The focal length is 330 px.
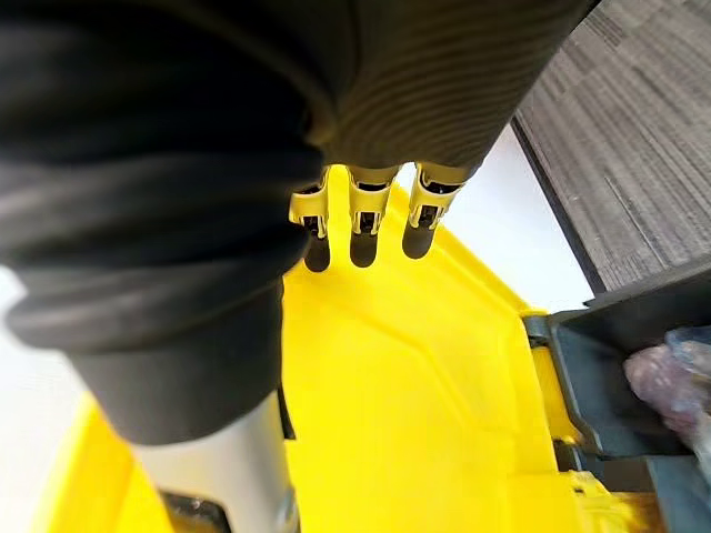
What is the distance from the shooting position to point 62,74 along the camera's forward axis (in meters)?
0.034

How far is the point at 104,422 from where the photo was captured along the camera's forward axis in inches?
5.24

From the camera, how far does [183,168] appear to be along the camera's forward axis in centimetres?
4.3

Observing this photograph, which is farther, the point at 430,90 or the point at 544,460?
the point at 544,460

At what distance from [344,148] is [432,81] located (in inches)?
0.96

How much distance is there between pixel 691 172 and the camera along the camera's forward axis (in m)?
0.539

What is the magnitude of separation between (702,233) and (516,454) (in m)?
0.502

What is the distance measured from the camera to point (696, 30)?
574mm

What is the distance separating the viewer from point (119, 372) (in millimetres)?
49

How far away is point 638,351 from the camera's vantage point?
0.325 meters

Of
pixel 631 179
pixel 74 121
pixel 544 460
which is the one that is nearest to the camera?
pixel 74 121

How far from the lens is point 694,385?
0.876 feet

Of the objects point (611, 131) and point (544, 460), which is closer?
point (544, 460)

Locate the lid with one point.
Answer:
(411,388)

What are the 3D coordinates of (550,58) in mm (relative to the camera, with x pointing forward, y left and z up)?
(64, -39, 43)

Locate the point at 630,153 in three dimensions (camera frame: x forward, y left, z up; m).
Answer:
(0.630, -0.538, 0.240)

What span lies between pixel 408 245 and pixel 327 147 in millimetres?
108
